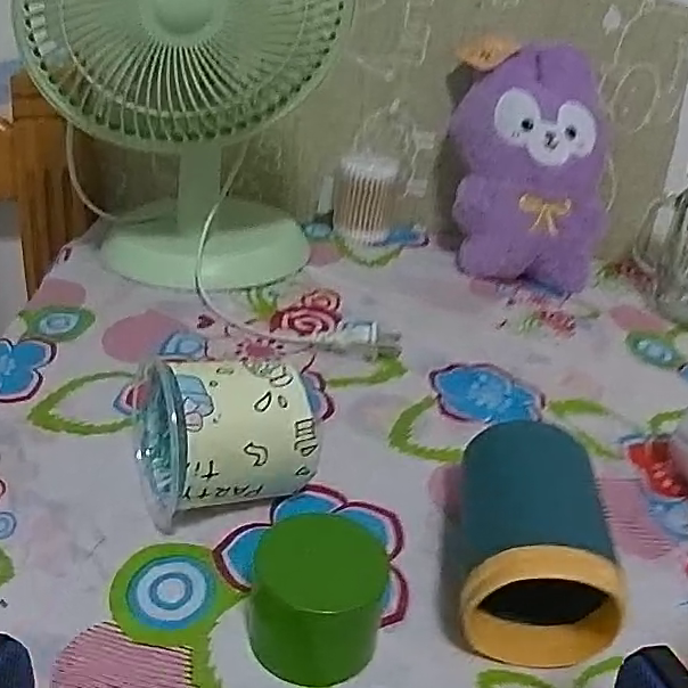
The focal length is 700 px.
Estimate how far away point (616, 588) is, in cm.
24.4
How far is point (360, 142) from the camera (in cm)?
61.3
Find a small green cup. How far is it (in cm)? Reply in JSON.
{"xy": [318, 603], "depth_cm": 23.5}
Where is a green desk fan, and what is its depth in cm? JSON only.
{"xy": [187, 44], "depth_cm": 36.9}
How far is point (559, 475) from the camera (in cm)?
28.7
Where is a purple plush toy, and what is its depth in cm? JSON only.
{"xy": [529, 158], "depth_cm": 52.8}
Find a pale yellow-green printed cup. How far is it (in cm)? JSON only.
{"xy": [227, 443], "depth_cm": 29.1}
